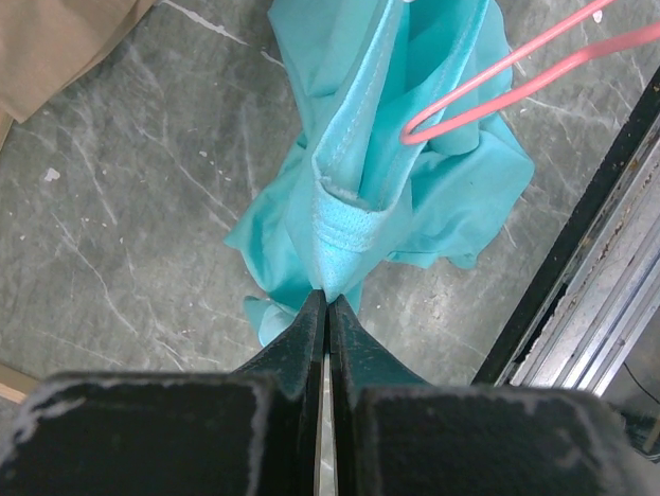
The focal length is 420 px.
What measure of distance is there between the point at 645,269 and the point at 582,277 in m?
0.061

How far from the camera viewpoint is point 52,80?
334mm

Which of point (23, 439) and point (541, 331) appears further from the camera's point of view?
point (541, 331)

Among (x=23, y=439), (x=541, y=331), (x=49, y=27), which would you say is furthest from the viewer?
(x=541, y=331)

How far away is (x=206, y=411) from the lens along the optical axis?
3.3 cm

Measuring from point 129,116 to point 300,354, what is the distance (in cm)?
34.9

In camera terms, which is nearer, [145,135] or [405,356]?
[145,135]

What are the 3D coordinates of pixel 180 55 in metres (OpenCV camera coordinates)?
(-0.129, -0.166, 0.358)

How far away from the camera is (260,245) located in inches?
13.57

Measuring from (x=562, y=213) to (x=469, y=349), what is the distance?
15.4 centimetres

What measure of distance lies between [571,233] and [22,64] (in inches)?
19.39

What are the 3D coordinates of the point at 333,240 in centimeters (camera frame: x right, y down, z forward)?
(0.1, -0.2, 13.2)

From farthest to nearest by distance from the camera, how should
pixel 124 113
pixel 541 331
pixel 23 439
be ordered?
pixel 541 331 → pixel 124 113 → pixel 23 439

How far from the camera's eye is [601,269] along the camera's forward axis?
1.286 ft

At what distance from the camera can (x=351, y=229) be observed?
12.8 cm

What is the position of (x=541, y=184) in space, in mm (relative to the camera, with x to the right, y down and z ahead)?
(195, -58, 379)

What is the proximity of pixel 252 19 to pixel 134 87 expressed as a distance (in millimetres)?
119

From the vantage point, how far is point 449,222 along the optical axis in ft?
1.185

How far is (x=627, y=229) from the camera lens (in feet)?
1.273

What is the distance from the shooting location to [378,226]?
0.128m

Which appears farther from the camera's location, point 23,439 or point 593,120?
point 593,120

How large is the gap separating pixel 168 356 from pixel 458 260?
0.928 feet

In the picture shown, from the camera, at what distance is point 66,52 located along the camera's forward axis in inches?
12.93
